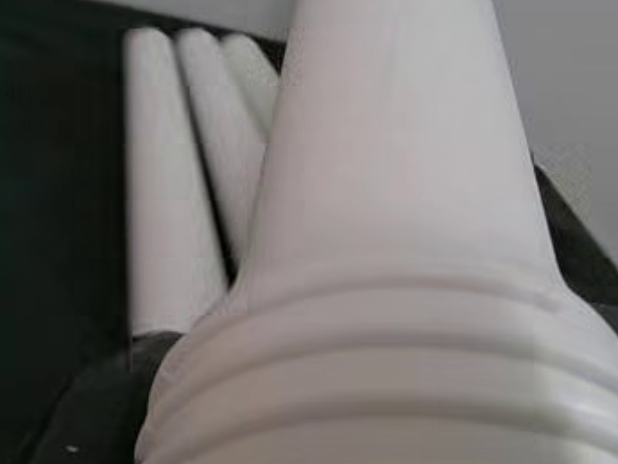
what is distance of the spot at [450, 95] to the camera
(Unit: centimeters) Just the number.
8.3

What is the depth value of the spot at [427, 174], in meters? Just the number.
0.073

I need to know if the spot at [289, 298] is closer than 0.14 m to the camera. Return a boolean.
true

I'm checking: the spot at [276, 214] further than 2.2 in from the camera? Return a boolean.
true

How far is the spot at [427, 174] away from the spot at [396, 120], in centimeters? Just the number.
0.9

